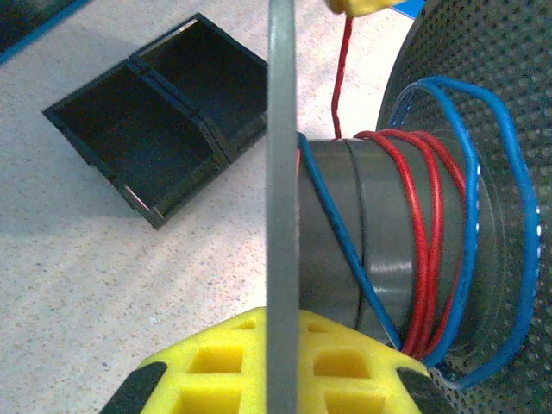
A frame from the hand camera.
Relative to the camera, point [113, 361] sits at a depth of 36 cm.
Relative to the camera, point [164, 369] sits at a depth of 6 cm.
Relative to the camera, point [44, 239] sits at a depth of 40 cm.
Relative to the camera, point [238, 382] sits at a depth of 6 cm.
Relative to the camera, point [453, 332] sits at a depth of 12 cm.
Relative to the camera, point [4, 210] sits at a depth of 41 cm.
